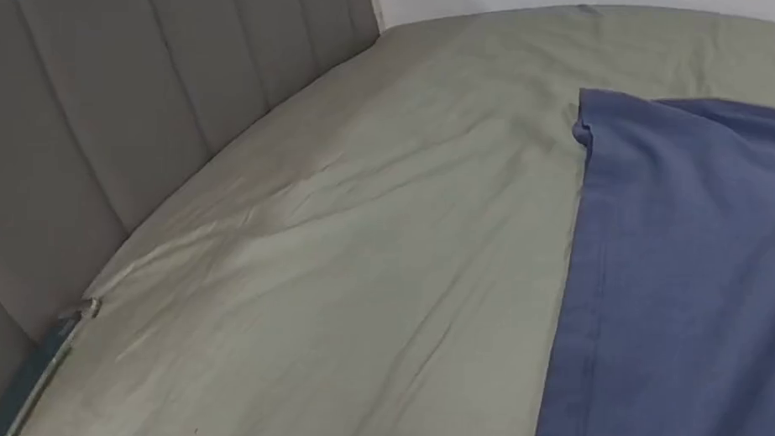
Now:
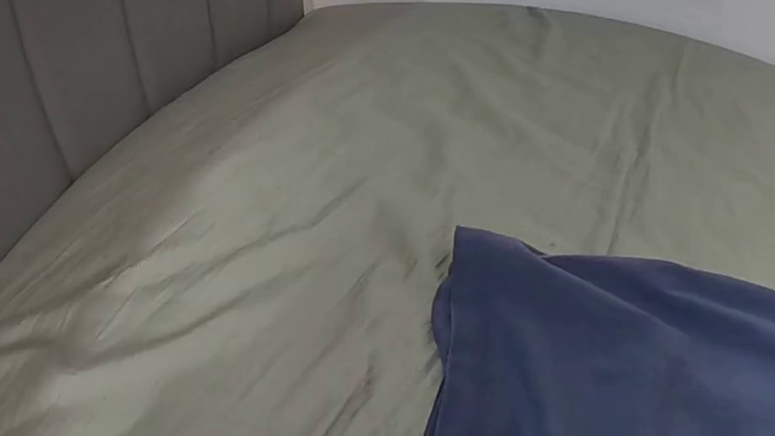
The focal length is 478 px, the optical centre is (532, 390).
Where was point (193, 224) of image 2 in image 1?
[356, 150]
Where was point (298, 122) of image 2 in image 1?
[420, 89]
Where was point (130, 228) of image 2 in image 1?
[294, 162]
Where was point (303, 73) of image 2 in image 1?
[406, 64]
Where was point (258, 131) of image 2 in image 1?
[386, 98]
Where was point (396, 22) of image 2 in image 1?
[469, 26]
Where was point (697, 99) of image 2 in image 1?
[737, 52]
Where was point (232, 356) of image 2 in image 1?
[421, 204]
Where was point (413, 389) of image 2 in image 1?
[572, 203]
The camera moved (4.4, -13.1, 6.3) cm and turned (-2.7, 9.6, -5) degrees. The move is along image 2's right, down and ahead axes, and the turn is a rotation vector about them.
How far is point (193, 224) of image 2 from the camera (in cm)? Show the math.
Match in image 1: (356, 150)
Lens distortion: too large to triangulate
Depth ≈ 27.5 cm
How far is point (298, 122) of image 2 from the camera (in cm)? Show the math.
Match in image 1: (420, 89)
Lens distortion: too large to triangulate
Depth ≈ 36.6 cm
